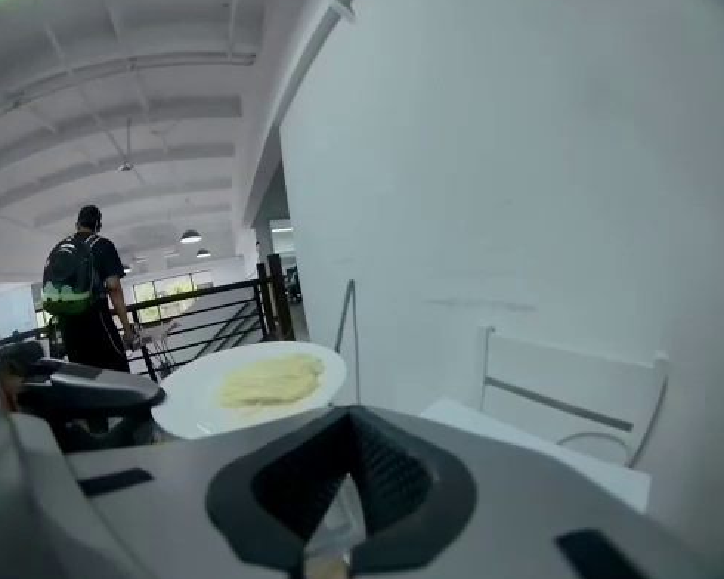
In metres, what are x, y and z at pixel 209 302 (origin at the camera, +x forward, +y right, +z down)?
(2.262, -1.764, 0.142)

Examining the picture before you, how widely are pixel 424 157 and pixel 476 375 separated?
0.54 meters

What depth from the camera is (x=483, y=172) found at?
1.287ft

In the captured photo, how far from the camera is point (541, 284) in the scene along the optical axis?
346 mm

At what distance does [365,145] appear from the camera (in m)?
0.67

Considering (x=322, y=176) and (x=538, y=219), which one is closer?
(x=538, y=219)

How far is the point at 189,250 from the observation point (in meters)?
4.16

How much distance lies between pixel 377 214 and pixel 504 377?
573mm

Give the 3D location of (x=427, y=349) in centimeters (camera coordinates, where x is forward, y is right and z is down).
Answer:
(62.0, 19.0, 17.2)

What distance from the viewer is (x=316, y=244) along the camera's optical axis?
1.16 meters

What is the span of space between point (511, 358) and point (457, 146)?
460mm

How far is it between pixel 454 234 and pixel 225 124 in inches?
156.22

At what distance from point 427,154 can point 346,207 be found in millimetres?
424

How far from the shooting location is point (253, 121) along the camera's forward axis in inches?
73.28

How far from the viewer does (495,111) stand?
0.33 metres

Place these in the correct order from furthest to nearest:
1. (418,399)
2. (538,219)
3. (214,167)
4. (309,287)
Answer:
(214,167)
(309,287)
(418,399)
(538,219)

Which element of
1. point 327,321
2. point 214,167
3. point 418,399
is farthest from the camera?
point 214,167

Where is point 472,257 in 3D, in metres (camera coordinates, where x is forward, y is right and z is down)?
(0.460, 0.240, -0.069)

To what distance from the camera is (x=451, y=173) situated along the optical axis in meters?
0.45

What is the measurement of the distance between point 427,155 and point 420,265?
0.28 meters

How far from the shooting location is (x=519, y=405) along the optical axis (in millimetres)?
385

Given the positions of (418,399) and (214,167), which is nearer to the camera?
(418,399)
